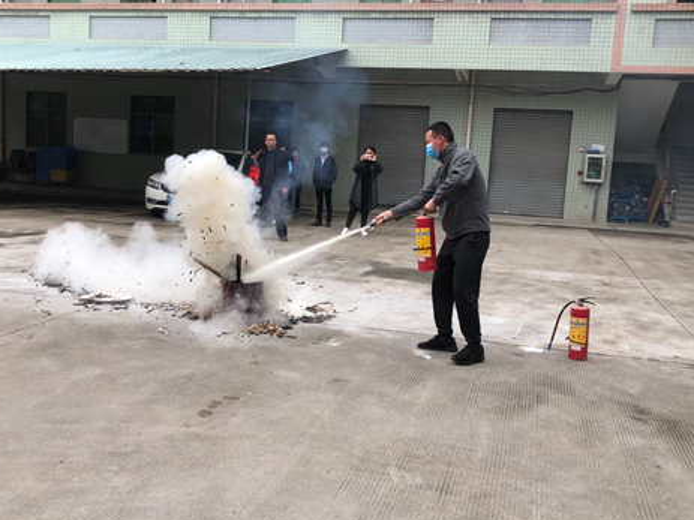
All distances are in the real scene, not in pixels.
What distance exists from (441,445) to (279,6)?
48.6 ft

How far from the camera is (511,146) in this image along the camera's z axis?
687 inches

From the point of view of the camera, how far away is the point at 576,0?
16505 millimetres

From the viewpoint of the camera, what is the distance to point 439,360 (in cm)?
547

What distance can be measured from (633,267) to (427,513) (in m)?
8.49

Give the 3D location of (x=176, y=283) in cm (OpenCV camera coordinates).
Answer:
(-172, 24, 691)

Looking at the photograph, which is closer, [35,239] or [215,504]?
[215,504]

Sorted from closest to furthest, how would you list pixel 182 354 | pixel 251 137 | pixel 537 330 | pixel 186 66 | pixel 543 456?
pixel 543 456 < pixel 182 354 < pixel 537 330 < pixel 186 66 < pixel 251 137

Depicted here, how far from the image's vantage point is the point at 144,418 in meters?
4.04

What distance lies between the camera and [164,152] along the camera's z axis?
781 inches

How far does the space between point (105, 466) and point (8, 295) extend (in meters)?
4.15

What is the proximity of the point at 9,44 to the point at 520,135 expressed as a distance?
1374 cm

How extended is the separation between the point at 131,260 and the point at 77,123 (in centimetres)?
1406

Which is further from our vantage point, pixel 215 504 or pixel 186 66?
pixel 186 66

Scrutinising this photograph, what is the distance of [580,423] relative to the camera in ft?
14.1

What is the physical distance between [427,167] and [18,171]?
12250 mm

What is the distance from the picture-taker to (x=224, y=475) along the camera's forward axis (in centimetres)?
339

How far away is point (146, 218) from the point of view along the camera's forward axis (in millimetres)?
14561

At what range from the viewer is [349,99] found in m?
18.2

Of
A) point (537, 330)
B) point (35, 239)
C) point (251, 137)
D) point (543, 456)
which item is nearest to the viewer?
point (543, 456)

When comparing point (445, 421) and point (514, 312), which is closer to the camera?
point (445, 421)

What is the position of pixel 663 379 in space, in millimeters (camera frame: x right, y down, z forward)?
(2354, 893, 5226)

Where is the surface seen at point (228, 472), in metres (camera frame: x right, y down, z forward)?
(-0.59, 1.06, 3.43)
